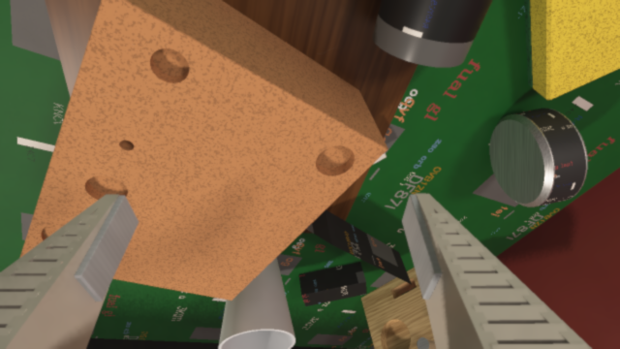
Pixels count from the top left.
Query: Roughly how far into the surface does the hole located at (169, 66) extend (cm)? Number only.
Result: 0.8
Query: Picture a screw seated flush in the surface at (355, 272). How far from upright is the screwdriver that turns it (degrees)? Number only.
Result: 90
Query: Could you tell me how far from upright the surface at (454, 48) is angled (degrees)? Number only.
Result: 76
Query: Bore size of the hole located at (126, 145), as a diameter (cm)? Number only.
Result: 0.8
